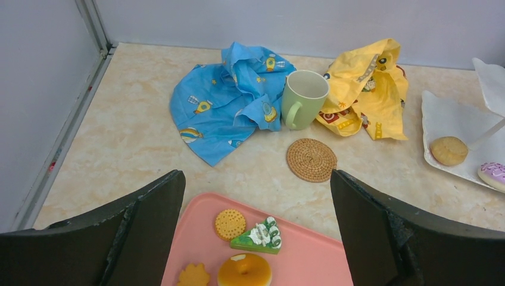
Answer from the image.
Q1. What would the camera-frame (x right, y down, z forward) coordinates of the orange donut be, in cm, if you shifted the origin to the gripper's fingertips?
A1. (-1.6, 14.6, 18.1)

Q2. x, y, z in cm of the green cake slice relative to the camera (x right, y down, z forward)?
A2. (0.5, 13.4, 35.7)

